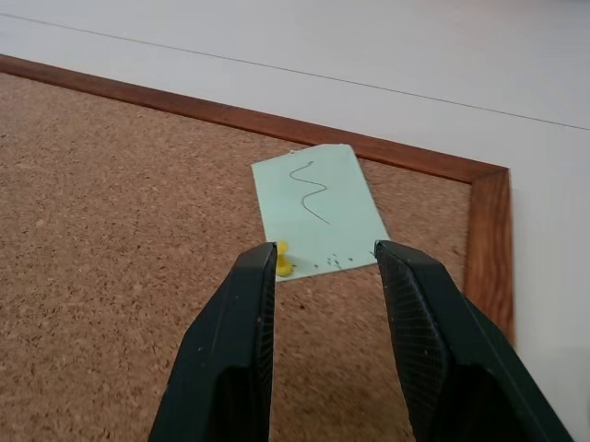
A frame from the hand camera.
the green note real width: 5 cm.
